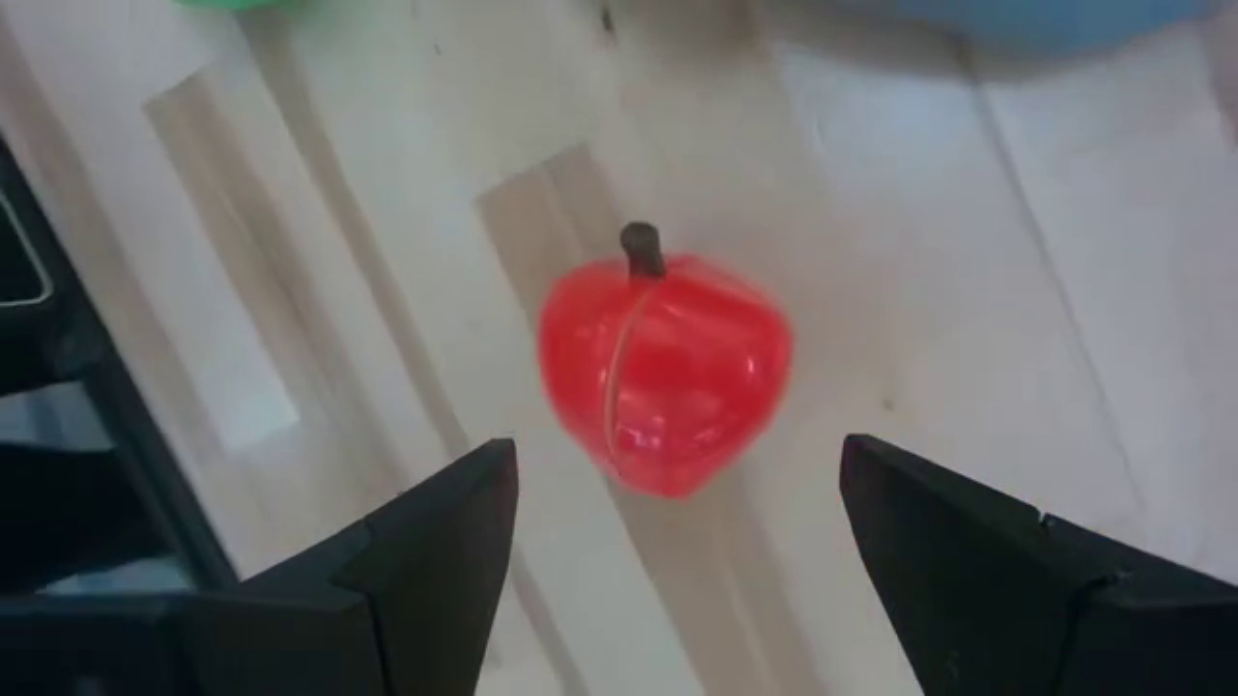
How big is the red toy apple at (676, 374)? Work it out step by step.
Actual span ≈ 5.4 cm
Opposite edges: (572, 271), (745, 443)
Apparent span = √((745 - 572)² + (443 - 271)²) = 244 px
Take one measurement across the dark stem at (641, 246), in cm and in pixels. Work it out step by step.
Actual span ≈ 1.2 cm
Opposite edges: (637, 224), (648, 277)
Apparent span = √((648 - 637)² + (277 - 224)²) = 54 px
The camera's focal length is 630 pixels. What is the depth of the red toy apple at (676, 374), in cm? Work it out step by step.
Distance from the camera = focal length × actual span / apparent span = 630 × 5.4 / 244 = 13.9 cm
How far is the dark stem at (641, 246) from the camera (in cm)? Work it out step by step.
Distance from the camera = focal length × actual span / apparent span = 630 × 1.2 / 54 = 14.0 cm
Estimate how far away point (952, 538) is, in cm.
7.5
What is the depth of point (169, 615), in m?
0.036
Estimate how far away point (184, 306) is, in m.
0.206
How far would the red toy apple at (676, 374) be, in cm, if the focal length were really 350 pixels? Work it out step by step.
Distance from the camera = focal length × actual span / apparent span = 350 × 5.4 / 244 = 7.7 cm
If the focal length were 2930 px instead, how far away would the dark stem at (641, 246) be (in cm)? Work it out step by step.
Distance from the camera = focal length × actual span / apparent span = 2930 × 1.2 / 54 = 65.1 cm
